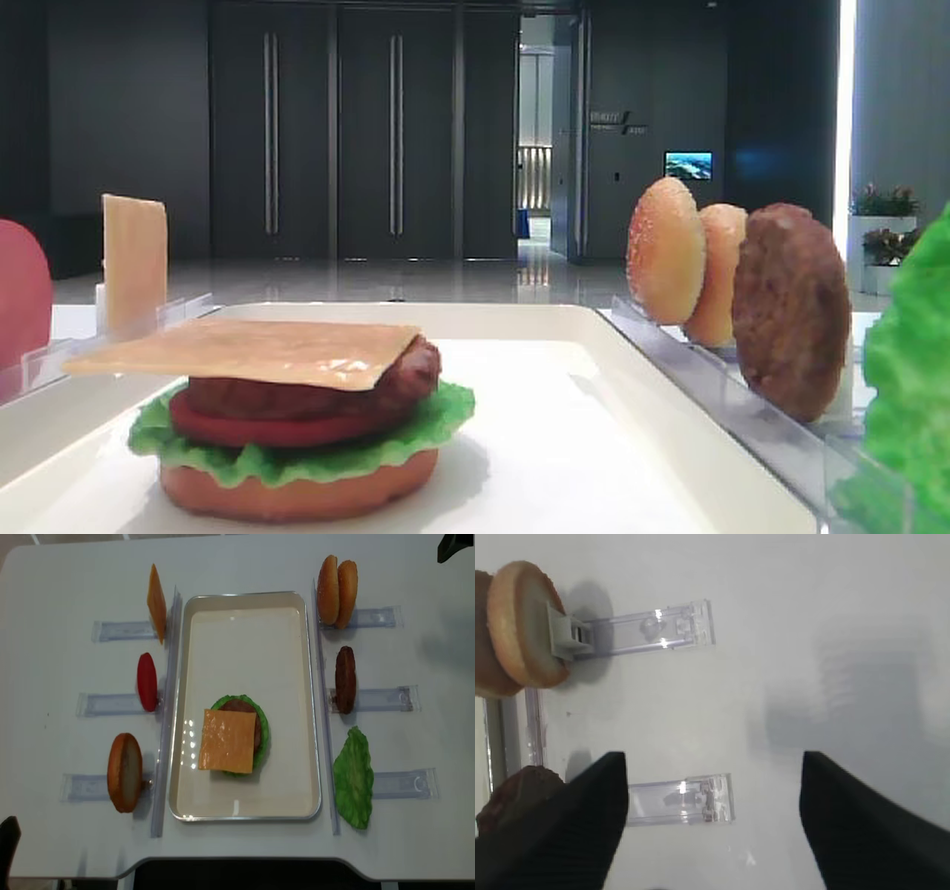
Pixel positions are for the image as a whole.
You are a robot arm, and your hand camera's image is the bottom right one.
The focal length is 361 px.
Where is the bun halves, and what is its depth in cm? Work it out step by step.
Position in the image: (516, 626)
Opposite edges: (522, 561), (531, 686)
Span in the image = sqrt((531 - 522)^2 + (686 - 561)^2) = 125 px
Actual span ≈ 8.7 cm
Depth = focal length * actual span / span in the image = 361 * 8.7 / 125 = 25.1 cm
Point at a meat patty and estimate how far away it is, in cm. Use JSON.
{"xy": [519, 793], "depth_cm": 25.4}
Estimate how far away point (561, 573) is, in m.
0.331
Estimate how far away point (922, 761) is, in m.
0.278
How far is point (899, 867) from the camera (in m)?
0.062
